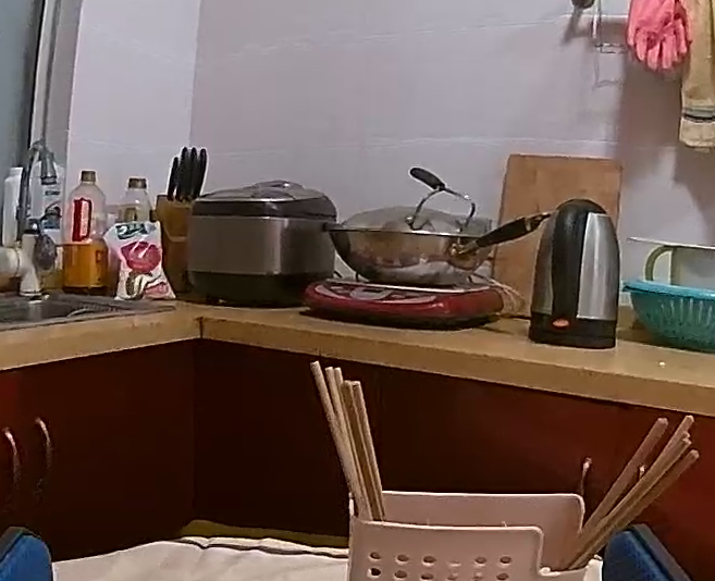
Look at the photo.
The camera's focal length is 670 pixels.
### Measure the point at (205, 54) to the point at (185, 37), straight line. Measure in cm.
8.0

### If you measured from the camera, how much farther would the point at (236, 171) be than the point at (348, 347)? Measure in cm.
80.1

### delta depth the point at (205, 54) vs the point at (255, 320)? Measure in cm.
74.3

